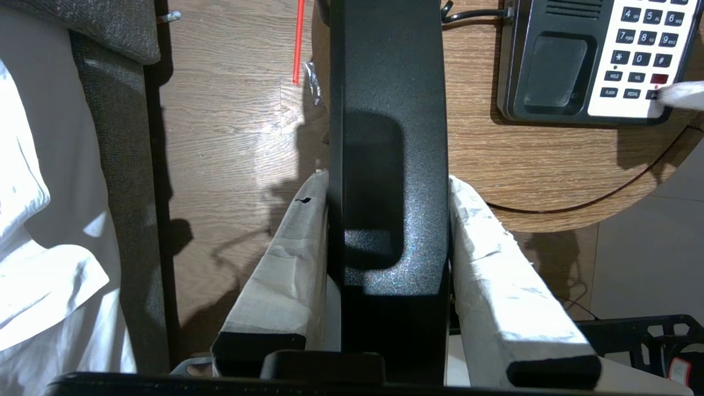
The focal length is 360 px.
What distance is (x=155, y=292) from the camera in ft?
2.26

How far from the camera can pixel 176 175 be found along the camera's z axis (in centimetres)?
82.2

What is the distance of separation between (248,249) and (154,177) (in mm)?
273

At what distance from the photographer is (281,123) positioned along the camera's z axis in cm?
85.3

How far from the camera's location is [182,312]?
85.8cm

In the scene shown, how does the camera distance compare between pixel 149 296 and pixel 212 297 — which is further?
pixel 212 297

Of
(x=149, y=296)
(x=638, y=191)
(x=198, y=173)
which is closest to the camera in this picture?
(x=638, y=191)

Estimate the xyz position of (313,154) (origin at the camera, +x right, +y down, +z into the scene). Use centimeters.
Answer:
(-9.3, -12.1, 87.4)

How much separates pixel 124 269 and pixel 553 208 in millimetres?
601

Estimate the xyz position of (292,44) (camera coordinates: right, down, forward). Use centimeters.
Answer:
(-14.0, -38.3, 84.2)

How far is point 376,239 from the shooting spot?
0.09 m

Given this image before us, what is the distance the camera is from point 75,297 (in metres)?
0.34

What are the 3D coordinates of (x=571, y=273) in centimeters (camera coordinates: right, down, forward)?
(66.8, 21.1, 105.7)

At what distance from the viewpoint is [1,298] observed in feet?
0.93

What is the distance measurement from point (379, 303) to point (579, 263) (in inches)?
46.86

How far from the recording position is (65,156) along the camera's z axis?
16.47 inches

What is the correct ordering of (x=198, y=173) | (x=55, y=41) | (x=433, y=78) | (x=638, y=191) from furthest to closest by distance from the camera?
(x=198, y=173) → (x=55, y=41) → (x=638, y=191) → (x=433, y=78)

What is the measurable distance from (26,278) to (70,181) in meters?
0.16

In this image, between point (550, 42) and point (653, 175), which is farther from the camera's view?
point (653, 175)

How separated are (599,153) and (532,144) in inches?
2.80

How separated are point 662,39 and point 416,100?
30.1 cm

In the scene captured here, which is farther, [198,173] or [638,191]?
[198,173]

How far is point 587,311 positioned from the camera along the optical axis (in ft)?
3.56
